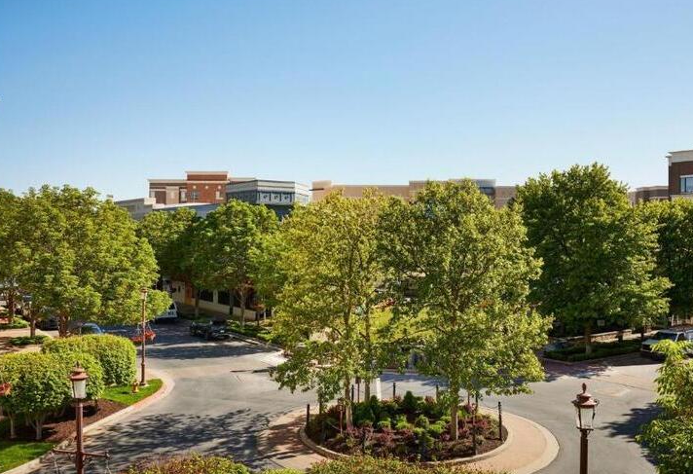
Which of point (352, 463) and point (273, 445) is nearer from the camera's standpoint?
point (352, 463)

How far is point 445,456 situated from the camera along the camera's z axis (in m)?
21.4

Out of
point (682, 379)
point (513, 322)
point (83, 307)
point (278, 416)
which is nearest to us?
point (682, 379)

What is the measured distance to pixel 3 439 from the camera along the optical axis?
23709 mm

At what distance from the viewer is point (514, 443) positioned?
23.0m

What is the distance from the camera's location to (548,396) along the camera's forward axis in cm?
2995

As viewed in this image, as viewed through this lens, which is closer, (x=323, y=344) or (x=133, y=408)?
(x=323, y=344)

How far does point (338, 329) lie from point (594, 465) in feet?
34.6

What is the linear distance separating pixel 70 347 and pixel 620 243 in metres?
31.0

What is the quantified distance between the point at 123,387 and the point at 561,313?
86.1ft

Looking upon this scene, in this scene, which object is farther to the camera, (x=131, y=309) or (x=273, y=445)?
(x=131, y=309)

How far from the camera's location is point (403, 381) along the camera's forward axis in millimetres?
33318

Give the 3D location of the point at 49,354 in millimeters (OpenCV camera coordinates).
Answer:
(-12168, 4826, 24866)

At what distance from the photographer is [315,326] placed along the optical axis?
24.6 meters

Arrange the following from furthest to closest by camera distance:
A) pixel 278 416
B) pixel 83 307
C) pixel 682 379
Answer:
pixel 83 307
pixel 278 416
pixel 682 379

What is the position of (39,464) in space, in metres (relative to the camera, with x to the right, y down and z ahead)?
(-10.74, 7.97, 21.18)

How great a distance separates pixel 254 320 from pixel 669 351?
4783 cm

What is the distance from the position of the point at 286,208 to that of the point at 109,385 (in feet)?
160

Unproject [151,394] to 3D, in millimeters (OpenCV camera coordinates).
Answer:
(-9779, 7909, 30325)

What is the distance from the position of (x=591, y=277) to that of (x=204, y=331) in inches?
1143

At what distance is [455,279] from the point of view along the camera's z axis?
2244cm

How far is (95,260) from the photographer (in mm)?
34683

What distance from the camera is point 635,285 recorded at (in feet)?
120
